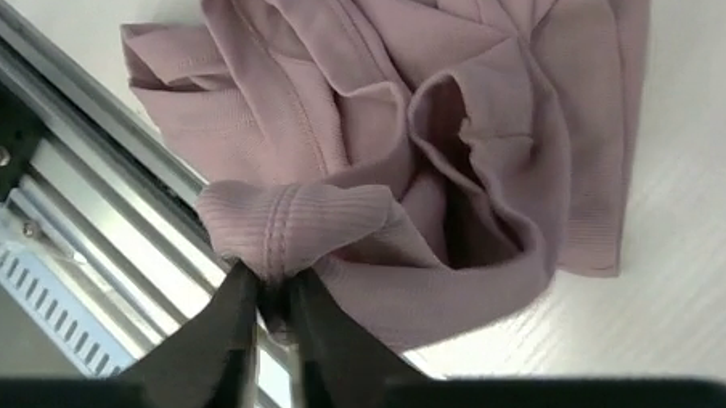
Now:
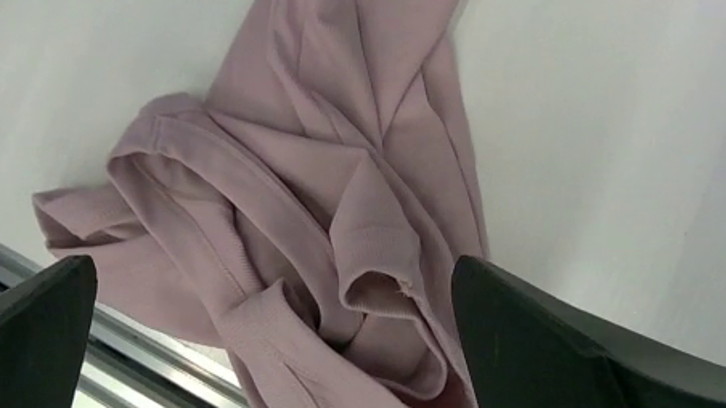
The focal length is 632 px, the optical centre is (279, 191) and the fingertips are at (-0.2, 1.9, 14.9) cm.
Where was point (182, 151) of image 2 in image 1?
out of view
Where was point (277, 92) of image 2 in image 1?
out of view
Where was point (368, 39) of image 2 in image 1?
out of view
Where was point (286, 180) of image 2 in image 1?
[400, 56]
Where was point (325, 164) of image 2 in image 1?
[451, 45]
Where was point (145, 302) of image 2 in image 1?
[220, 162]
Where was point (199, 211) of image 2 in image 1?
[298, 73]
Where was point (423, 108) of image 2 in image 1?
out of view
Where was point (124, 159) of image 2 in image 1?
out of view
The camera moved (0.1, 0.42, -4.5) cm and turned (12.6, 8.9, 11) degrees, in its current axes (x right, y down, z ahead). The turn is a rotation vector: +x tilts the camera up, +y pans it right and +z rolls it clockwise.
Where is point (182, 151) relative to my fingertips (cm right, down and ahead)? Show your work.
Match in image 1: out of view, so can't triangulate
Depth by eye ~ 34.4 cm
Right of the camera = (x - centre x) * depth / focal length = (182 - 279) * 34.4 / 632 = -5.3 cm
Down from the camera = (y - centre y) * depth / focal length = (151 - 191) * 34.4 / 632 = -2.2 cm
From the fingertips = (right, down, depth) - fingertips = (-5.3, -2.2, 34.4) - (-0.2, 1.9, 14.9) = (-5.1, -4.1, 19.5) cm
Between the fingers? no
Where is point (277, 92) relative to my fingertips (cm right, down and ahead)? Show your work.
Match in image 1: out of view, so can't triangulate
Depth by eye ~ 37.0 cm
Right of the camera = (x - centre x) * depth / focal length = (277 - 279) * 37.0 / 632 = -0.1 cm
Down from the camera = (y - centre y) * depth / focal length = (92 - 191) * 37.0 / 632 = -5.8 cm
From the fingertips = (right, down, depth) - fingertips = (-0.1, -5.8, 37.0) - (-0.2, 1.9, 14.9) = (0.1, -7.7, 22.1) cm
Between the fingers? no
